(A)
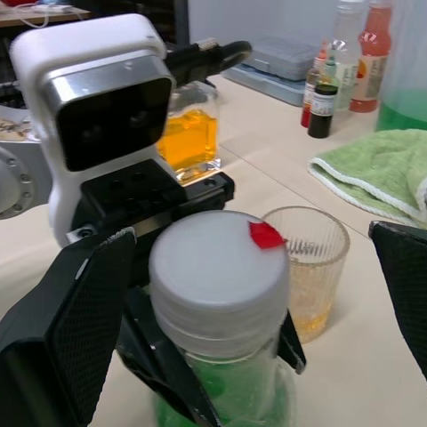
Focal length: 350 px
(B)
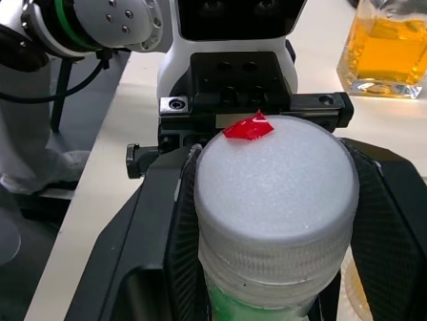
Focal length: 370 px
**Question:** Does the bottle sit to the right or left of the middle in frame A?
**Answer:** right

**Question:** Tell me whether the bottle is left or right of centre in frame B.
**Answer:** right

